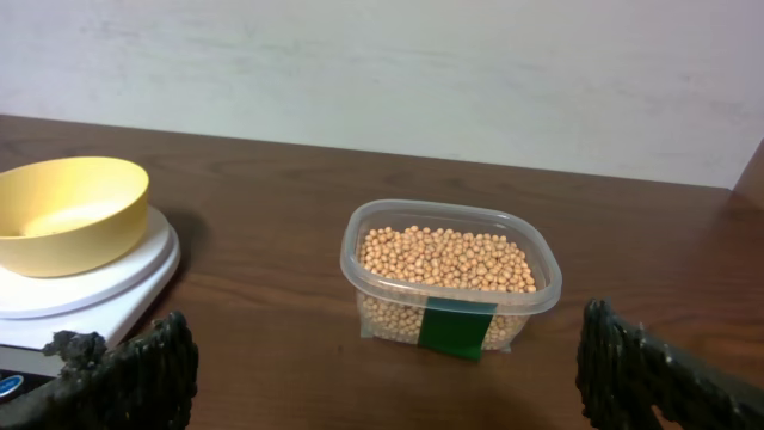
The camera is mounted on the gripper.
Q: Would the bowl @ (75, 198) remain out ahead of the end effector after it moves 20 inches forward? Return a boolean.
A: False
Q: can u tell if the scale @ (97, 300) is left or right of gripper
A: Left
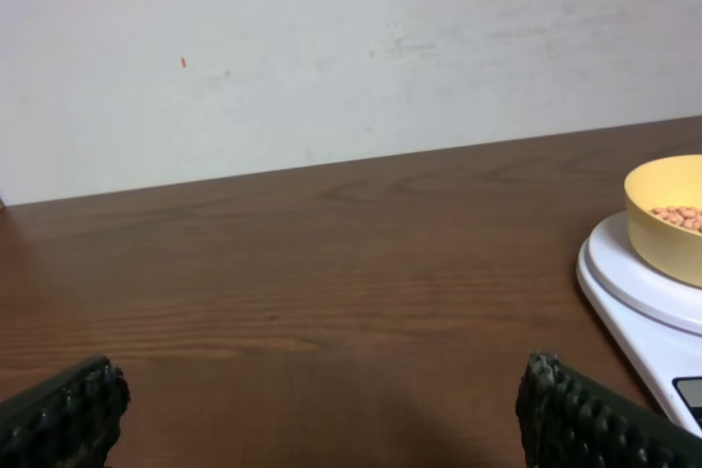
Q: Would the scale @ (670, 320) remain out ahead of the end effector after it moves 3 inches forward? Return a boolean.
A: True
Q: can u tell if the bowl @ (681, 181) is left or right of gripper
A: Right
